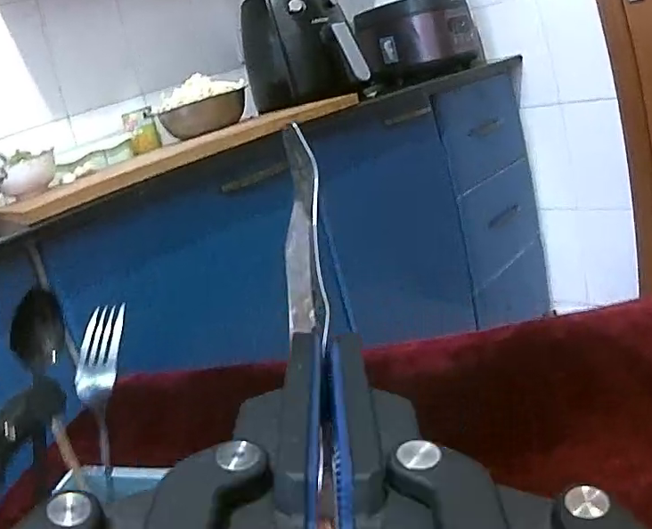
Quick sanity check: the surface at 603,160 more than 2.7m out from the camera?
no
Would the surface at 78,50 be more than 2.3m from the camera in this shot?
no
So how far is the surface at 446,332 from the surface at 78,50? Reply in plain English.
Around 1.05m, point to point.
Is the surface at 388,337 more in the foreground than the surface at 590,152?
yes
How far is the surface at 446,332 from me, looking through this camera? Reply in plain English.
Depth: 1.21m.
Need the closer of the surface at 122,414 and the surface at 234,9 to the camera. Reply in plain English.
The surface at 122,414 is closest.
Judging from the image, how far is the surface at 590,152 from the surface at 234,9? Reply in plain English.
Around 1.02m, point to point.
